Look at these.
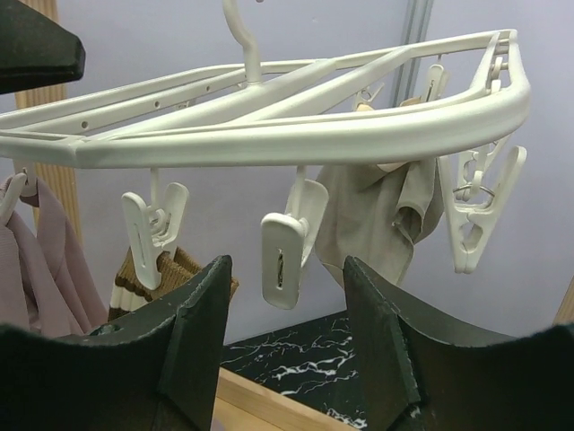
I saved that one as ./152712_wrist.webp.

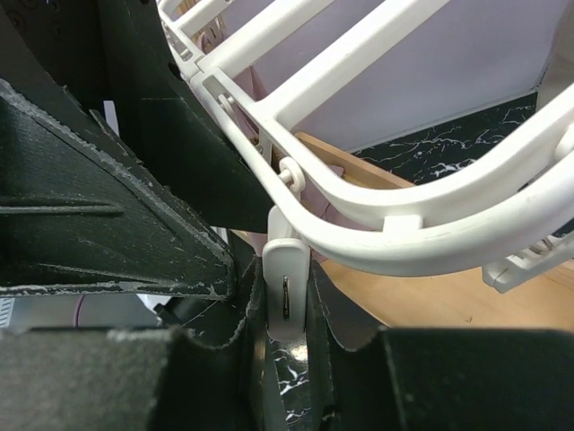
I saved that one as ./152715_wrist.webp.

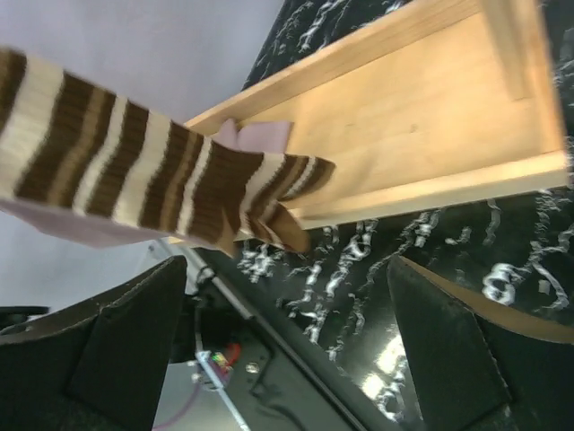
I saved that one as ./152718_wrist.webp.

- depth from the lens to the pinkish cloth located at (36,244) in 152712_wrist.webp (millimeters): 301
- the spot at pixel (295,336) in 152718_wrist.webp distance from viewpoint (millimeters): 476
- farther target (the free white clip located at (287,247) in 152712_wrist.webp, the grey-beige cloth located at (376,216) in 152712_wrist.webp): grey-beige cloth
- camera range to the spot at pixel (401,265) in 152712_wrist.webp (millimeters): 380
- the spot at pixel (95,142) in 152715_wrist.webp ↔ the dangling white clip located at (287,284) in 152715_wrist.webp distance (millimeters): 69
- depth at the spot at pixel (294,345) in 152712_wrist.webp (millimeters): 692
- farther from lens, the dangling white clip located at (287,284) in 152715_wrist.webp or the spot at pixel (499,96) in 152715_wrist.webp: spot at pixel (499,96) in 152715_wrist.webp
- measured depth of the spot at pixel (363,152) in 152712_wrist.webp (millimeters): 105
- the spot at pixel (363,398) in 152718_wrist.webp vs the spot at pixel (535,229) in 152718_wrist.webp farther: spot at pixel (363,398) in 152718_wrist.webp
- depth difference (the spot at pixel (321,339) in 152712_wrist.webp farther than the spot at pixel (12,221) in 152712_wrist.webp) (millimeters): 444
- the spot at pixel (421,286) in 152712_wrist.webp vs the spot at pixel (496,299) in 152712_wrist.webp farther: spot at pixel (421,286) in 152712_wrist.webp
